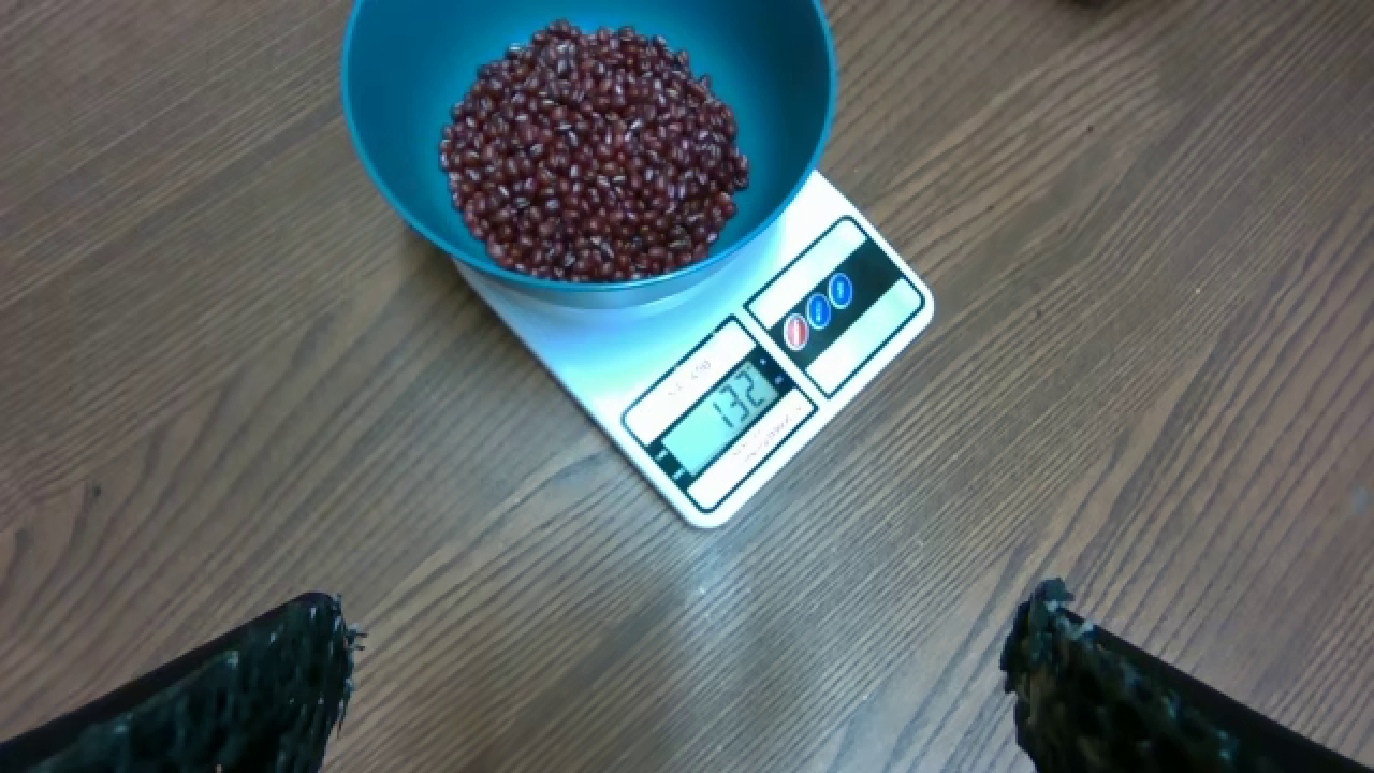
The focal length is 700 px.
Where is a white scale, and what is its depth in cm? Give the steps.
Pixel: (713, 374)
Endpoints: (582, 405), (828, 180)
Size in the image = √((828 − 582)² + (405 − 180)²) = 333 px
True size ≈ 15.1 cm
Depth = focal length × true size ÷ size in the image = 700 × 15.1 ÷ 333 = 31.7 cm
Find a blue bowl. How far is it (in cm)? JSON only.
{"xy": [421, 41], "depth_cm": 26.5}
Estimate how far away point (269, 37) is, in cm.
34.4
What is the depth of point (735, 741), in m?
0.28
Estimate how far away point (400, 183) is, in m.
0.24
